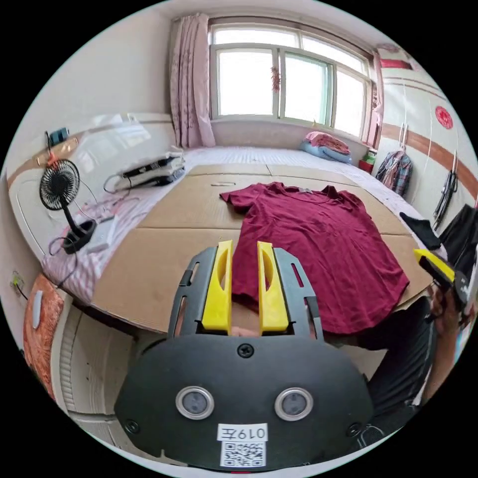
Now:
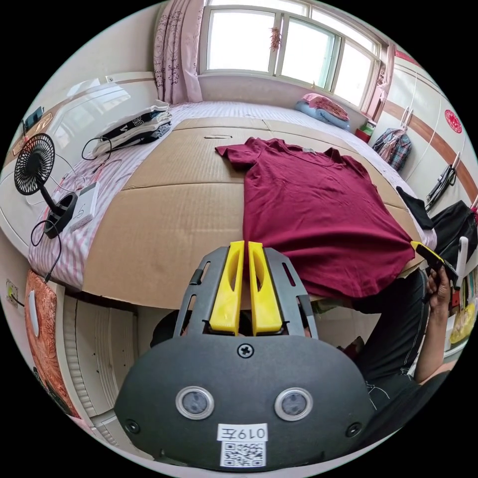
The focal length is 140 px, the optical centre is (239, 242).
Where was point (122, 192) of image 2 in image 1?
[136, 229]
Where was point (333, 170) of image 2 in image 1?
[327, 206]
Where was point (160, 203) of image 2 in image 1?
[167, 243]
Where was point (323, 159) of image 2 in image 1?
[319, 196]
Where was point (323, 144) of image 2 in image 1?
[322, 182]
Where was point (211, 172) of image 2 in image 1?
[212, 218]
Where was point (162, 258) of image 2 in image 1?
[162, 288]
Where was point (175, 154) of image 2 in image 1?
[185, 199]
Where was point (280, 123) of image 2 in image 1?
[283, 167]
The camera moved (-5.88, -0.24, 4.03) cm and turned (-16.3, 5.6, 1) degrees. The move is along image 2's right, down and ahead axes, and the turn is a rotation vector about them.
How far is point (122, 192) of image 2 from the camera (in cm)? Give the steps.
In image 1: (136, 229)
Lens distortion: too large to triangulate
Depth ≈ 35.0 cm
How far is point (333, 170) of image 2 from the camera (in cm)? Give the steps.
In image 1: (327, 206)
Lens distortion: too large to triangulate
Depth ≈ 47.8 cm
